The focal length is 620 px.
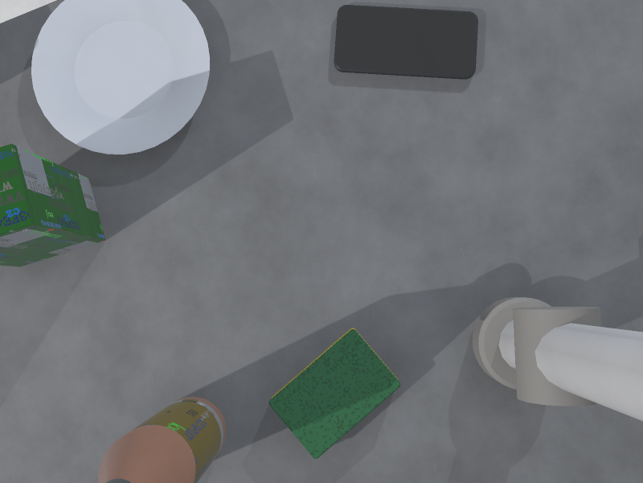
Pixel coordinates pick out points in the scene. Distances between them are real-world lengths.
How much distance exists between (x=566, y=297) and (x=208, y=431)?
361 millimetres

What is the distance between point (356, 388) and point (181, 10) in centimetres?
41.2

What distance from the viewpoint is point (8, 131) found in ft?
2.091

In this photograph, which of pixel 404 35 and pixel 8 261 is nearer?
pixel 8 261

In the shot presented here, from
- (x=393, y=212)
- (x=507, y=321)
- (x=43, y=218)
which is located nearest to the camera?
(x=43, y=218)

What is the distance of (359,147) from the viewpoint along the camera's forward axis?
2.052ft

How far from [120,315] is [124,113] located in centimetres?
20.5

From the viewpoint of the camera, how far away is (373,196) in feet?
2.038

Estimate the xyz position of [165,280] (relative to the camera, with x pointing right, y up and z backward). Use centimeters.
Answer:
(-15.6, -3.9, -62.1)

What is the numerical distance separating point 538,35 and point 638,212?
0.203 m

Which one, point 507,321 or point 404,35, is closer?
point 507,321

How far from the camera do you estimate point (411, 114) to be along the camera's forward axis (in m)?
0.627

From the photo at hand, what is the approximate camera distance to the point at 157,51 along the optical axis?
2.084 feet

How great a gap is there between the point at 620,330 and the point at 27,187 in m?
0.437

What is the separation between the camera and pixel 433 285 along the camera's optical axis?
0.612m

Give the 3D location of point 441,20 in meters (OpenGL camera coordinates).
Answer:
(0.121, 0.222, -0.625)

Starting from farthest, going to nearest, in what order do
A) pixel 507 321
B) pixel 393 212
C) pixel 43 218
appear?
pixel 393 212, pixel 507 321, pixel 43 218

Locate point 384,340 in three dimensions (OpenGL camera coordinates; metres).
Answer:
(0.062, -0.097, -0.610)

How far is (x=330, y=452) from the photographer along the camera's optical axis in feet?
1.977

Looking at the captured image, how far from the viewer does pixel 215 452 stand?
1.833ft

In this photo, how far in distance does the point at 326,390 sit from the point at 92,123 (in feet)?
1.152

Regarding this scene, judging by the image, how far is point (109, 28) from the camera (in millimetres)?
639
